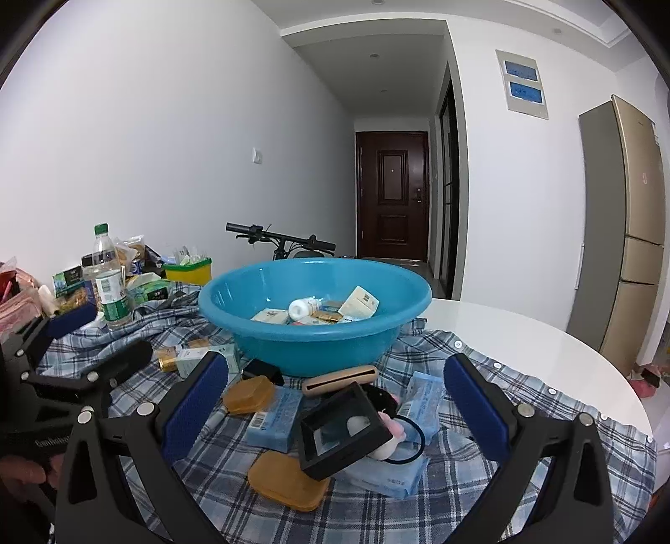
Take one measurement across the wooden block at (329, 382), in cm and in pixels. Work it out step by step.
Real span ≈ 7.8 cm
Endpoints: (301, 389), (378, 371)
Apparent span = sqrt((378 - 301)^2 + (389 - 371)^2) = 79 px
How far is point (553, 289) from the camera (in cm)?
130.0
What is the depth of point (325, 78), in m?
2.26
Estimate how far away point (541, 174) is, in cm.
113.6
